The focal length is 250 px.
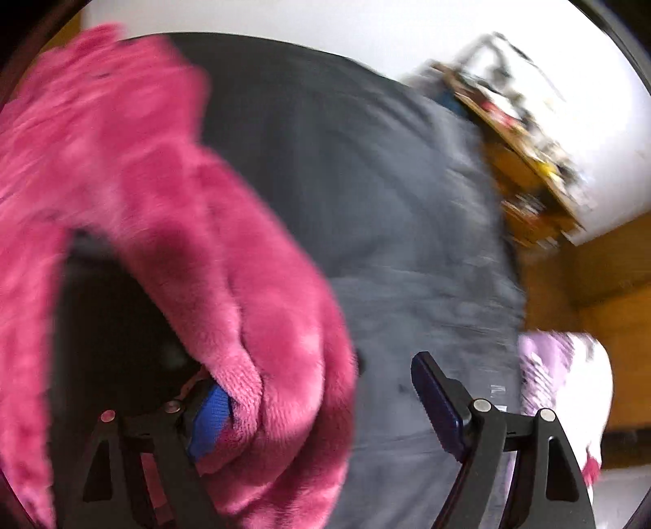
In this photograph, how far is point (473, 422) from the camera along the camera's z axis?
60 millimetres

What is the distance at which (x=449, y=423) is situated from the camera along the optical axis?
0.064 meters

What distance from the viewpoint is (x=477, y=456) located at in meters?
0.044

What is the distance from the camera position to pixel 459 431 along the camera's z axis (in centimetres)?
5.8

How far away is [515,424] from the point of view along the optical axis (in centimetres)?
5.4
